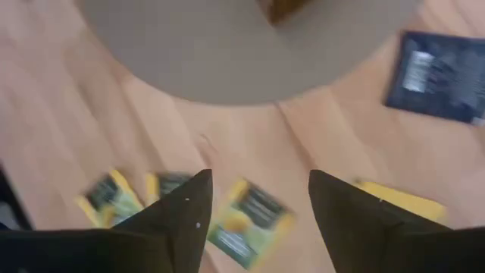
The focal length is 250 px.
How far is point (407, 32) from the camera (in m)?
0.207
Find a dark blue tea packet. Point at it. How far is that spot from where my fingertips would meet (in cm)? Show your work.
Where the fingertips would meet: at (264, 180), depth ~ 10.9 cm
Dark blue tea packet: at (438, 80), depth ~ 20.2 cm
Forward = object depth - fingertip depth = 20.2 - 10.9 = 9.3 cm
Right of the fingertips ~ 15.4 cm
Down from the fingertips ~ -6.6 cm
Distance = sqrt(forward**2 + right**2 + down**2) = sqrt(9.3**2 + 15.4**2 + (-6.6)**2) = 19.2 cm
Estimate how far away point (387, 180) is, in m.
0.218
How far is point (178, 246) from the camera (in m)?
0.063
